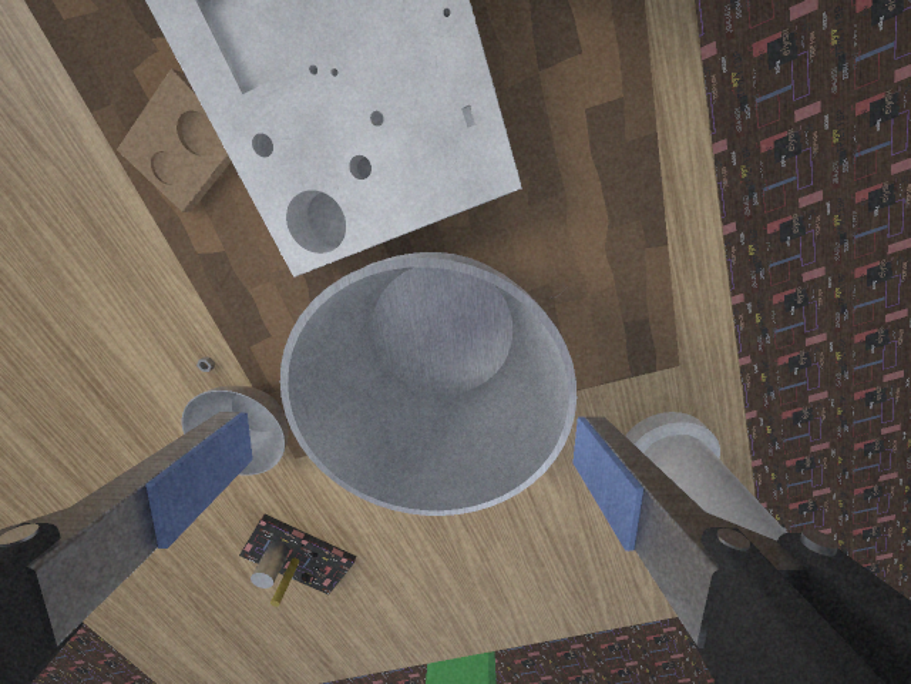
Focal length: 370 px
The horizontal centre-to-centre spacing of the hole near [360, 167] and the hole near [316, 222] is 2.0 in.
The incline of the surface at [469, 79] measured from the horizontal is 0 deg.
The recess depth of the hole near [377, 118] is 0.3 in.
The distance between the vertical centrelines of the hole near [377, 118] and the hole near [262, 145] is 3.1 in.
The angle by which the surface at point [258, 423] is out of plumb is 89 deg.
